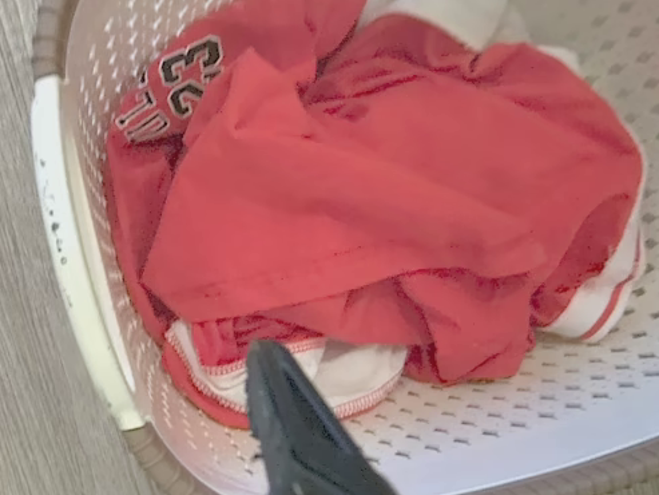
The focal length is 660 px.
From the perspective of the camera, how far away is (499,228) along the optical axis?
319mm

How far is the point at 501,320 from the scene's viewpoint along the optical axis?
333 mm

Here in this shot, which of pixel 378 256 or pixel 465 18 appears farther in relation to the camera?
pixel 465 18

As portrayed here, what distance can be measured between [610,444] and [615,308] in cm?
10.0

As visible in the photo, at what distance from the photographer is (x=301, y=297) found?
1.006ft

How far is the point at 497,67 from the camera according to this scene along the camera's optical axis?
346 mm

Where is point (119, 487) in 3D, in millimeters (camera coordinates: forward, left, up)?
(341, 113, -133)

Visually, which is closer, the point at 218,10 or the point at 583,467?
the point at 583,467

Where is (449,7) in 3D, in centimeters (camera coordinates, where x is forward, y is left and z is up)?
(35.3, -5.6, 11.8)

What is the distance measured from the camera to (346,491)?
7.9 cm

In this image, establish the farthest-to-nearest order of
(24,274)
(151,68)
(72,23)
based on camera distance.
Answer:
(24,274) > (151,68) > (72,23)

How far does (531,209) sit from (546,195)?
0.010 m

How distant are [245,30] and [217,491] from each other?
200 mm

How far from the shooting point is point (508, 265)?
32.4cm

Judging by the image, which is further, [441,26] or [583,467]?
[441,26]

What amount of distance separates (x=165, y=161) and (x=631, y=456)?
21.9cm

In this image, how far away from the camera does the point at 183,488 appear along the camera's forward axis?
0.687 ft

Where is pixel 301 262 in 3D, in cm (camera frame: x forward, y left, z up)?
(30.5, 1.3, -0.7)

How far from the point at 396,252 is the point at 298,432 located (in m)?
0.230

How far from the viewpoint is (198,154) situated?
28.4 centimetres

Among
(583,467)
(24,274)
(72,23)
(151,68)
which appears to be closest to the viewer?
(72,23)

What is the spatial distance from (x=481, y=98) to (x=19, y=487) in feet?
1.006

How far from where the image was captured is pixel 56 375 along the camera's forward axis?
33.3cm
